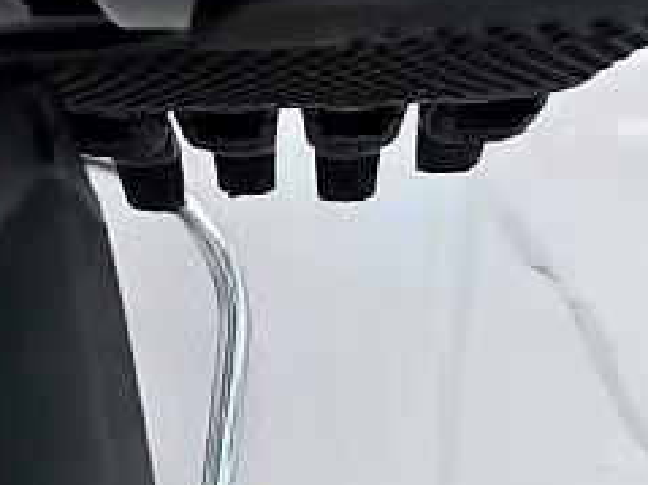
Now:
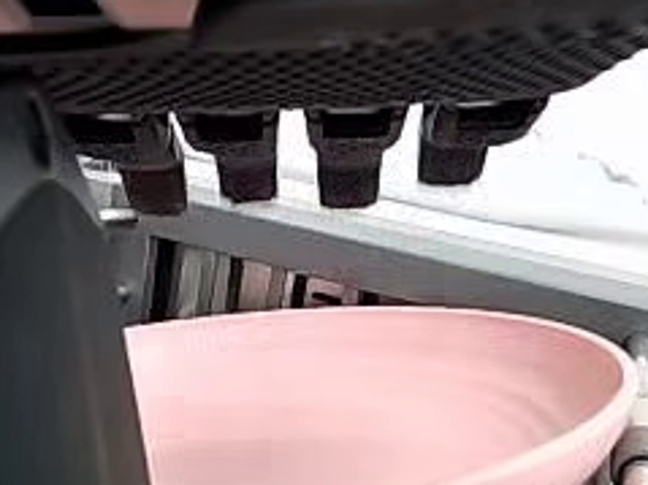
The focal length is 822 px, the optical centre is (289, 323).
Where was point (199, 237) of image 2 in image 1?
out of view
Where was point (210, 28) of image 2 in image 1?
on the gripper
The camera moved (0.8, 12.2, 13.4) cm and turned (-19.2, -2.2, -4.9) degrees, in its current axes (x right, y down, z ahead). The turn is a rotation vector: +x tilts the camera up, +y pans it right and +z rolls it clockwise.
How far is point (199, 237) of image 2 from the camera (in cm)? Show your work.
In image 1: out of view, so can't triangulate
Estimated depth ≈ 34.1 cm
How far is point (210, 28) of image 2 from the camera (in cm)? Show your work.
In image 1: it moves with the camera, so can't triangulate
Estimated depth ≈ 6.4 cm
